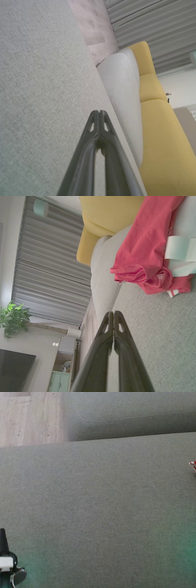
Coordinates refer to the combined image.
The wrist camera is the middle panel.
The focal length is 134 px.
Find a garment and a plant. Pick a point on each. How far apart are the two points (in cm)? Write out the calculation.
Garment: at (155, 250), depth ≈ 16.6 cm
Plant: at (11, 318), depth ≈ 287.3 cm
Gap across the image ≈ 228.7 cm
Depth gap = 287.3 - 16.6 = 270.7 cm
Straight-line distance = sqrt(gap across the image^2 + depth gap^2) = sqrt(228.7^2 + 270.7^2) = 354.4 cm
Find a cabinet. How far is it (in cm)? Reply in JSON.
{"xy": [63, 359], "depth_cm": 276.4}
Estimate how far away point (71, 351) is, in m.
2.791
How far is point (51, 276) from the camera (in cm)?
354.9
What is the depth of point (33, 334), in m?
3.257
